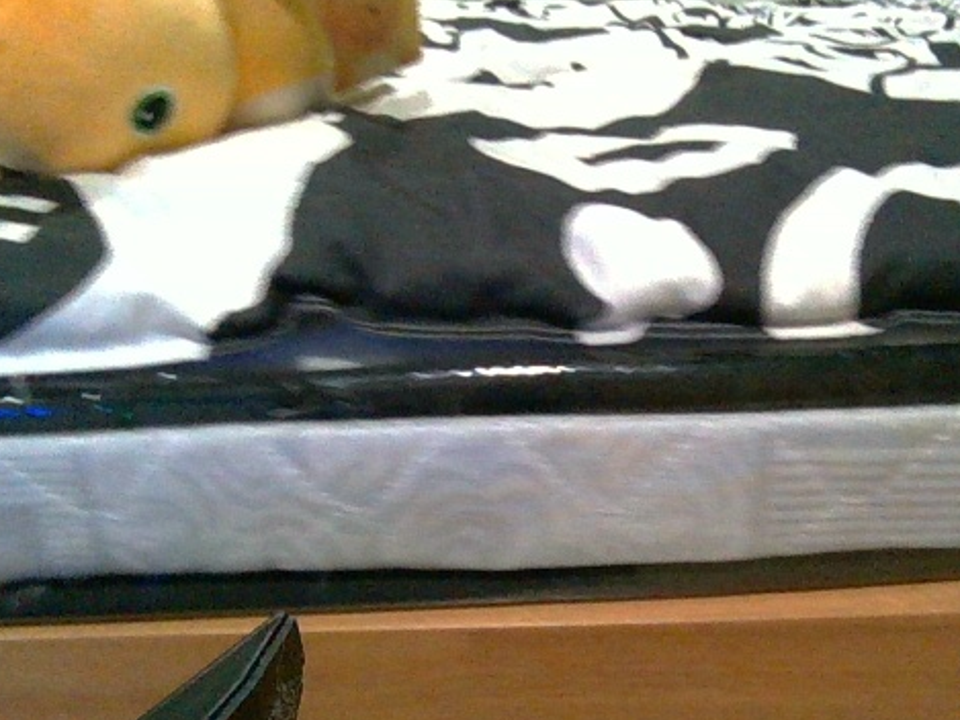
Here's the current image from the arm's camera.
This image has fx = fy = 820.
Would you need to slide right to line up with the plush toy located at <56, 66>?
no
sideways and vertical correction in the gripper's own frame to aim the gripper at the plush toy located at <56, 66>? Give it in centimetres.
18.2 to the left and 4.9 up
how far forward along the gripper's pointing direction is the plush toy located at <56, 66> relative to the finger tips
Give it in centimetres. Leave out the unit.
23.0
